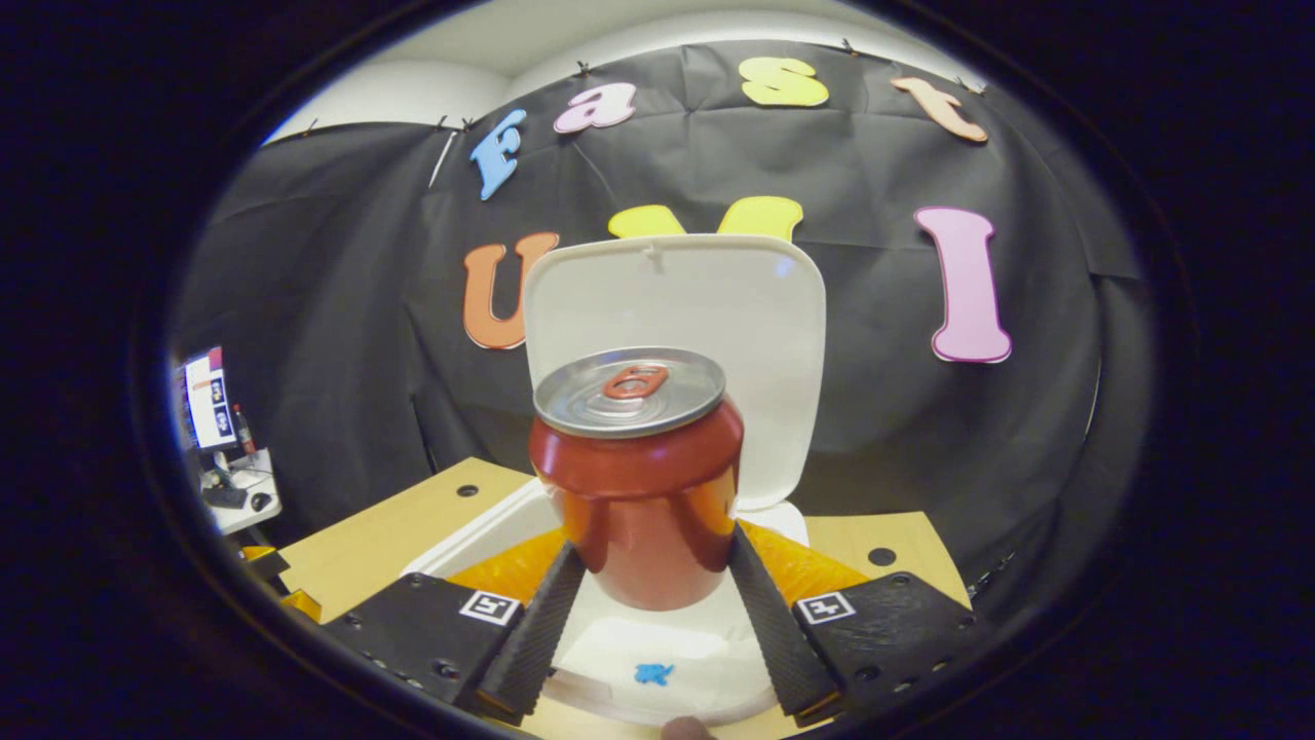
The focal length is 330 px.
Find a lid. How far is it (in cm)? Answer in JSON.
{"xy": [632, 392], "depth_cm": 8.8}
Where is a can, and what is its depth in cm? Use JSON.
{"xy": [637, 435], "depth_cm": 7.5}
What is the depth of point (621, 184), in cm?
53.1
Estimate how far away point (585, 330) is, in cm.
19.9
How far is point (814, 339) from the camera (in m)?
0.160
